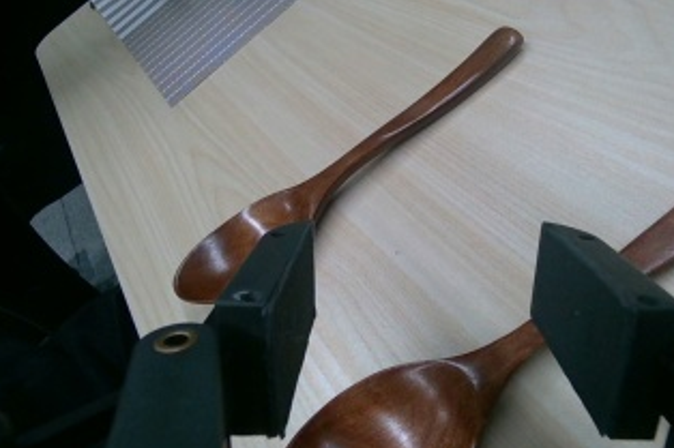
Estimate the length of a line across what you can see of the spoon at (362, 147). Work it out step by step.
Real size ≈ 18.4 cm
Edges: (177, 294), (512, 30)
Apparent size = √((512 − 177)² + (294 − 30)²) = 427 px
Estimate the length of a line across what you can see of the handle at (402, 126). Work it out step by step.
Real size ≈ 11.5 cm
Edges: (314, 197), (519, 33)
Apparent size = √((519 − 314)² + (197 − 33)²) = 263 px
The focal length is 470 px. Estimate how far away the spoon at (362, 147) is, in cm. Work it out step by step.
Distance = focal length × real size / apparent size = 470 × 18.4 / 427 = 20.3 cm
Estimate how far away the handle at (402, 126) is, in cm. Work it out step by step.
Distance = focal length × real size / apparent size = 470 × 11.5 / 263 = 20.6 cm
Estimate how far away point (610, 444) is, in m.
0.123
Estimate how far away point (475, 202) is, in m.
0.177
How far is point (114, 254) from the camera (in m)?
0.250
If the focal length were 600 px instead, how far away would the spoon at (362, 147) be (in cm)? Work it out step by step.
Distance = focal length × real size / apparent size = 600 × 18.4 / 427 = 25.9 cm
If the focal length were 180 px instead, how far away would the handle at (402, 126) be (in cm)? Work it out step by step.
Distance = focal length × real size / apparent size = 180 × 11.5 / 263 = 7.9 cm
